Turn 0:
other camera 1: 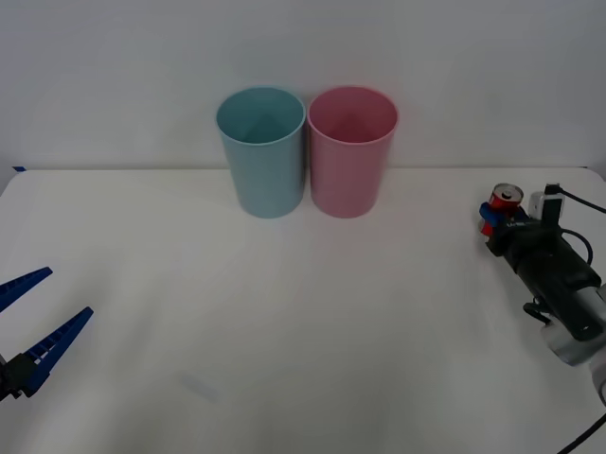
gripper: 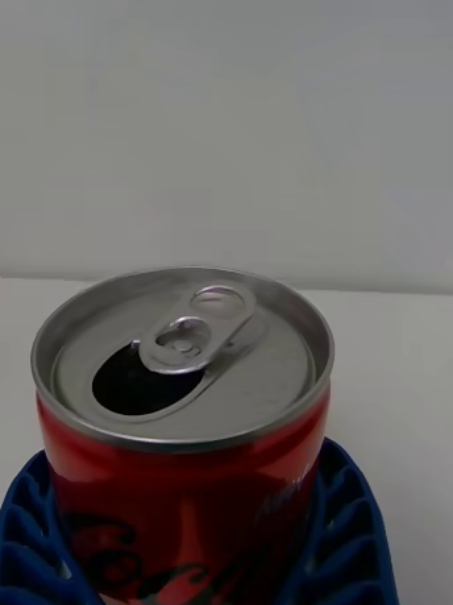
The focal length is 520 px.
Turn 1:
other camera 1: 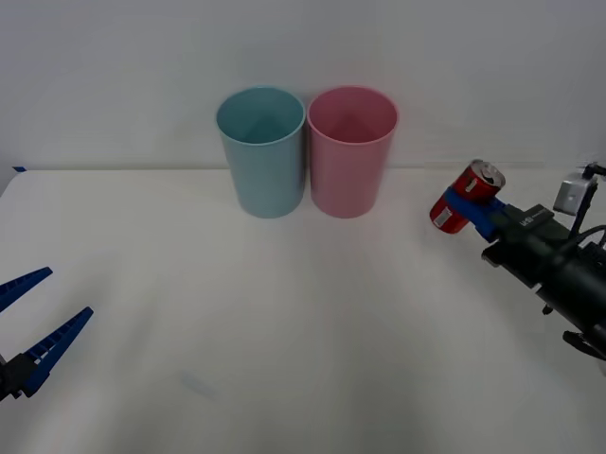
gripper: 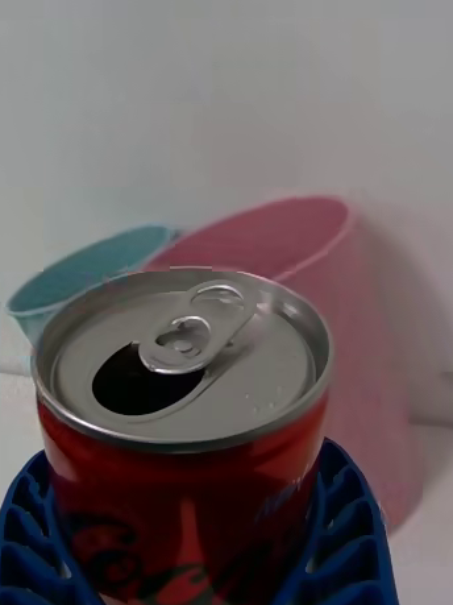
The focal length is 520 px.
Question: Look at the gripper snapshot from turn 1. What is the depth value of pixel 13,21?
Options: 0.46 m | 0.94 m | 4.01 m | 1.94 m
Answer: 0.46 m

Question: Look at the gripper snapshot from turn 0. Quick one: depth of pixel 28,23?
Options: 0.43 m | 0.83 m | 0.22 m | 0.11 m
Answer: 0.22 m

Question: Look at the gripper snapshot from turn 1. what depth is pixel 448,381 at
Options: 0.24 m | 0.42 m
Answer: 0.42 m

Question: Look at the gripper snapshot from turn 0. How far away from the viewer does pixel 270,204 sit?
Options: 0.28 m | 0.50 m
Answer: 0.28 m

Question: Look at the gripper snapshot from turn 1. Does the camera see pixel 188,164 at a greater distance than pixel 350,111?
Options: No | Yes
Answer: Yes

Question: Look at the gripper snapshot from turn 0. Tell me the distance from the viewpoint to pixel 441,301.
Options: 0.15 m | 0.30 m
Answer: 0.30 m

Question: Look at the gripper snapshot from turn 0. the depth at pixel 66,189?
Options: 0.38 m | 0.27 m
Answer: 0.27 m

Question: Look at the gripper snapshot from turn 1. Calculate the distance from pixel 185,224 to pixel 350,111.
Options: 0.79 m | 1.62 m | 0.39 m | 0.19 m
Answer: 0.19 m

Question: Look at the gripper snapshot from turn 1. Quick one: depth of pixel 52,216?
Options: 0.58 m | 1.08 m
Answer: 0.58 m

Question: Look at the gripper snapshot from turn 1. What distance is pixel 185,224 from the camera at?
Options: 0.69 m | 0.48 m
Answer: 0.48 m

